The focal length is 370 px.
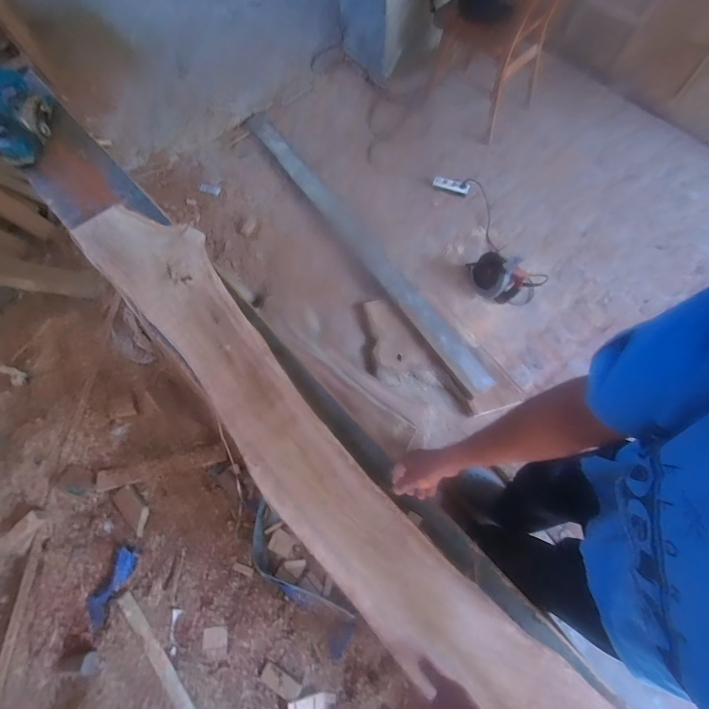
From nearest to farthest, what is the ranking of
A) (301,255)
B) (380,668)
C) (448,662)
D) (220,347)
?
(448,662) < (220,347) < (380,668) < (301,255)

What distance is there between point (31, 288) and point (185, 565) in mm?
1274

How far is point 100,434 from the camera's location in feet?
4.356

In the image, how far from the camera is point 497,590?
0.660 meters

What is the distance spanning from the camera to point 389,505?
2.278 ft

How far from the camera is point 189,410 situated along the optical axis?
4.672 ft

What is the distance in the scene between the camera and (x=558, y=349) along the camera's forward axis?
1591mm

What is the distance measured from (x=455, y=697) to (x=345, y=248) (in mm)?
1568

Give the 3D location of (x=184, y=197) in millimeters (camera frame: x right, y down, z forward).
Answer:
(-922, -850, 1976)

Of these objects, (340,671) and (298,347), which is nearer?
(340,671)

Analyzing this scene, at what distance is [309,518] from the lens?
701mm

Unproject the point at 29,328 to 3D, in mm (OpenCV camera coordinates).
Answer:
(-1558, -124, 1752)

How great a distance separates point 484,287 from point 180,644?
164.5 cm

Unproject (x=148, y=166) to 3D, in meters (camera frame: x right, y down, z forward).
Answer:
(-1.187, -1.084, 2.103)

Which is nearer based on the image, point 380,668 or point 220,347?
point 220,347

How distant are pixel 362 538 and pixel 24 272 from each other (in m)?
1.711

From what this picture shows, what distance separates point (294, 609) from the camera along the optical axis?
111.1 cm

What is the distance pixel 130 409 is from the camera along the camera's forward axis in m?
1.390

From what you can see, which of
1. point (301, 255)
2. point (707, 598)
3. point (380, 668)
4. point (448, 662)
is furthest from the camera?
point (301, 255)

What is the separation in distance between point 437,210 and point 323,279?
0.700 m

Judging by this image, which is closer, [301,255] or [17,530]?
[17,530]

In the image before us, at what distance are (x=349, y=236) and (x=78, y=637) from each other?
5.686 feet

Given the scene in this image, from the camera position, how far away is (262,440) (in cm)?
75.1
